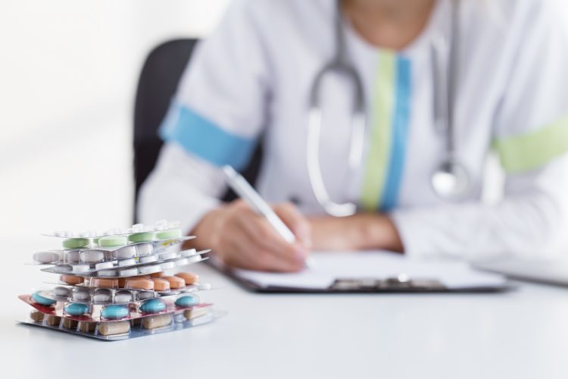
Operator: Could you estimate how far the stethoscope ear tube at column 316, row 136 is from the camera?
Robot: around 139.2 centimetres
Operator: Estimate the physical length of the clipboard clip at column 387, row 284 from the picture.
Robot: around 10.2 centimetres
Operator: the stethoscope ear tube at column 316, row 136 how wide
Robot: around 7.0 centimetres
Operator: Please tell me the depth of the white pen at column 257, row 202 as seen from the camera.
Robot: around 107.5 centimetres
Operator: So how long's the clipboard at column 365, row 278?
Robot: around 27.9 centimetres
Operator: What is the real-world size of the stethoscope ear tube at column 316, row 136 at its longest?
Robot: around 19.8 centimetres
